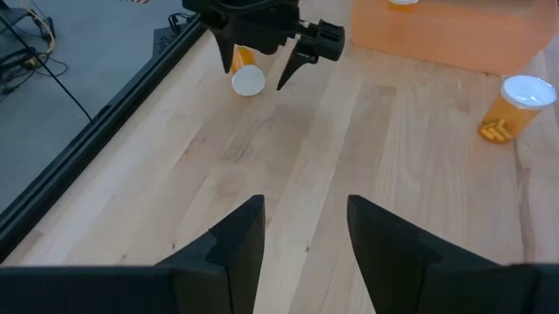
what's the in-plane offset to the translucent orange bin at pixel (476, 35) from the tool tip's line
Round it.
24 centimeters right / 8 centimeters up
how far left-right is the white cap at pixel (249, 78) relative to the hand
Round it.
6 centimeters left
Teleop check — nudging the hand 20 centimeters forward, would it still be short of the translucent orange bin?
yes
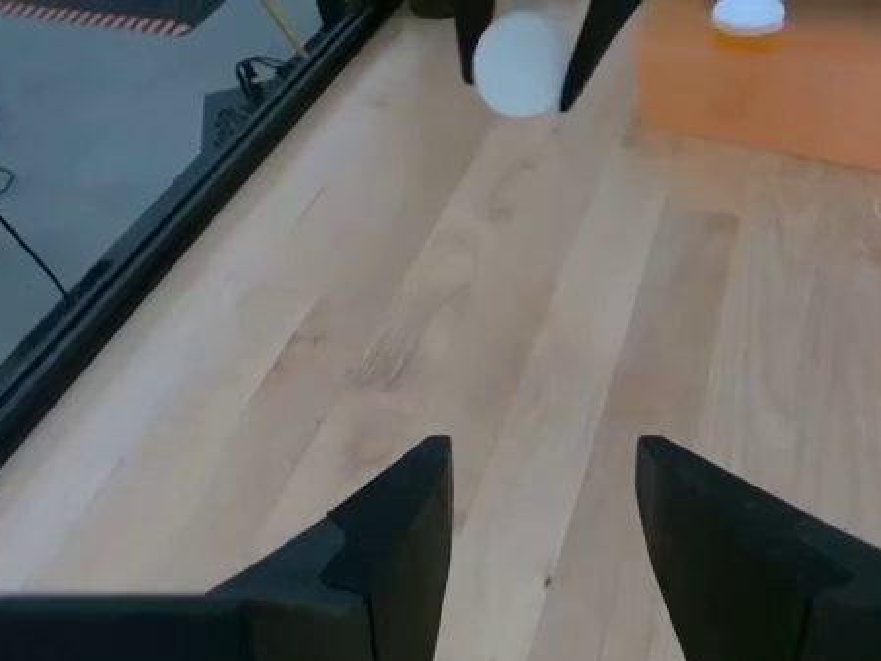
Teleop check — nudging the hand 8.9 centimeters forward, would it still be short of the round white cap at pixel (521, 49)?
yes
